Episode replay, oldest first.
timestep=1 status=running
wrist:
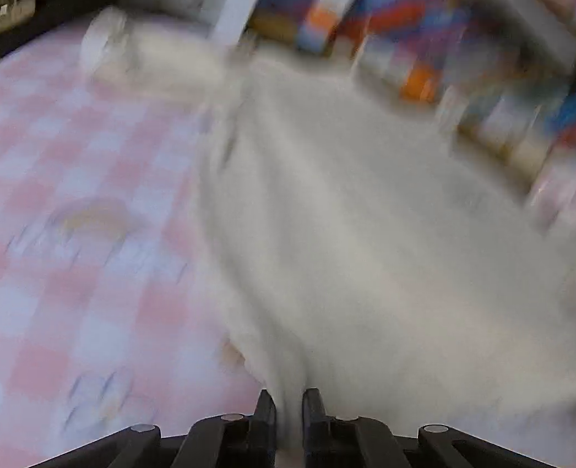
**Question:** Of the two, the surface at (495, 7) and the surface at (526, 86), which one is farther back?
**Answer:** the surface at (526, 86)

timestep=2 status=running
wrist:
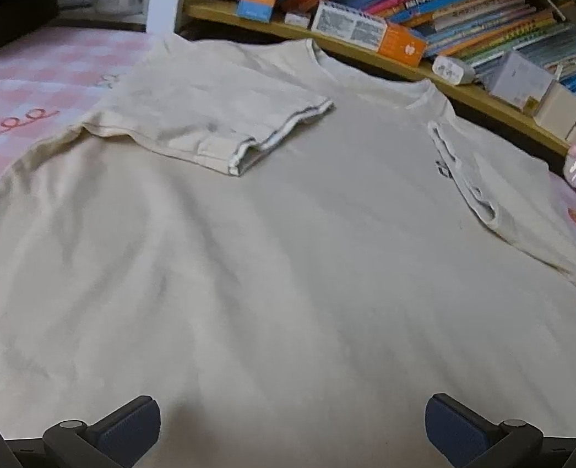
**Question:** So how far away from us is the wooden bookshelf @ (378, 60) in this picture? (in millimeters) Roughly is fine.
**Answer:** roughly 474 mm

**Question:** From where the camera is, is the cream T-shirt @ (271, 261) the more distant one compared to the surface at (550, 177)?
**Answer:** no

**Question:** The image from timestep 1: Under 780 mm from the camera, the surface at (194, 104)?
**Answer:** yes

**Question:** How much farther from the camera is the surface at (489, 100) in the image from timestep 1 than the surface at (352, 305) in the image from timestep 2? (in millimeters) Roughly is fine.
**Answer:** 428 mm

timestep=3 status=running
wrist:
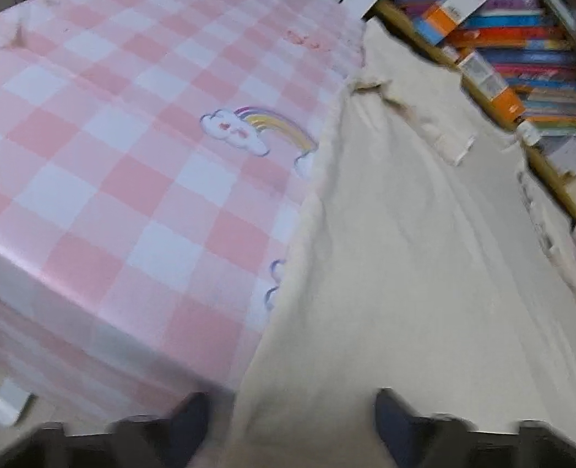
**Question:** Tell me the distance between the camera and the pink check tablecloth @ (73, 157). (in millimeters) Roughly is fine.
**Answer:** roughly 152 mm

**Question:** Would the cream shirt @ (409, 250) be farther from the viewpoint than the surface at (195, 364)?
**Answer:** yes

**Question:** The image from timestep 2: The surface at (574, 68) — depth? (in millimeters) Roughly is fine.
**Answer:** roughly 473 mm

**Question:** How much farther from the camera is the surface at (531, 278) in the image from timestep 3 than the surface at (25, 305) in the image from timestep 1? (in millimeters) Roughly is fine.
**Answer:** 204 mm

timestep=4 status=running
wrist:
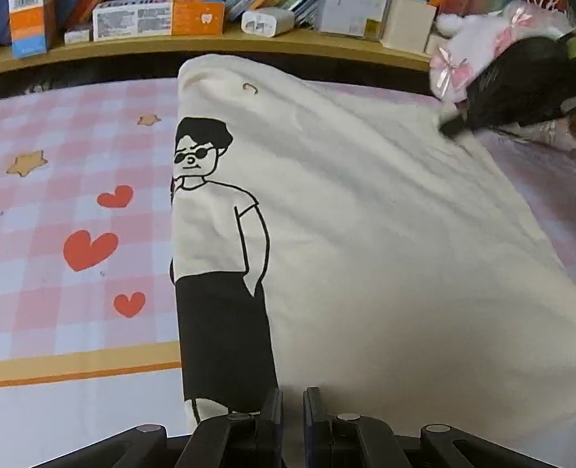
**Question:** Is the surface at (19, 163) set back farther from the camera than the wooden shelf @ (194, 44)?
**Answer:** no

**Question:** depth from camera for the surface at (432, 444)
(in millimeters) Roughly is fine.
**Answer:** roughly 78 mm

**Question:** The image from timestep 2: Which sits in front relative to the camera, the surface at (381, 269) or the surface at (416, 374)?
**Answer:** the surface at (416, 374)

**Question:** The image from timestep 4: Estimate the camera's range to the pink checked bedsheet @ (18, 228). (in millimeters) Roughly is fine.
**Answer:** roughly 220 mm

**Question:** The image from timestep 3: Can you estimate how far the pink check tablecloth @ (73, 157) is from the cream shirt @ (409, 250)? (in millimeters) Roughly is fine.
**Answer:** roughly 195 mm

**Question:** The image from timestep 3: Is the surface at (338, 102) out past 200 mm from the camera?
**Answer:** yes

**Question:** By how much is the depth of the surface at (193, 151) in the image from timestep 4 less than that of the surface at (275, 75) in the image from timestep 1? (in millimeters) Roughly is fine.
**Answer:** 227 mm

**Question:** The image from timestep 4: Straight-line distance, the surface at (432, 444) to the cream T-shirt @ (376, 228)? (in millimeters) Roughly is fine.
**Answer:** roughly 154 mm

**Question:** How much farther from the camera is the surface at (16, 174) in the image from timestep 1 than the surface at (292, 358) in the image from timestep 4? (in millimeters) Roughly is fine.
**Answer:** 50 mm

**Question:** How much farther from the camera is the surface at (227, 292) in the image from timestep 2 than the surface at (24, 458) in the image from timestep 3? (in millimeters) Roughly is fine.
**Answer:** 133 mm

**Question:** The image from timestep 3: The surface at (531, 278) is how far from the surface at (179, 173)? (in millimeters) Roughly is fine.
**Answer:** roughly 359 mm

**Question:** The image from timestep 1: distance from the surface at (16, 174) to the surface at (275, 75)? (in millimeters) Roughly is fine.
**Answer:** roughly 345 mm

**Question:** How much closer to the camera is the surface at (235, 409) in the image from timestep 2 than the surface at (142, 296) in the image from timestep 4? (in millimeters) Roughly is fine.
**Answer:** 37 mm

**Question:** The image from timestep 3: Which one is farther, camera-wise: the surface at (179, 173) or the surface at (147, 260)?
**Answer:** the surface at (179, 173)

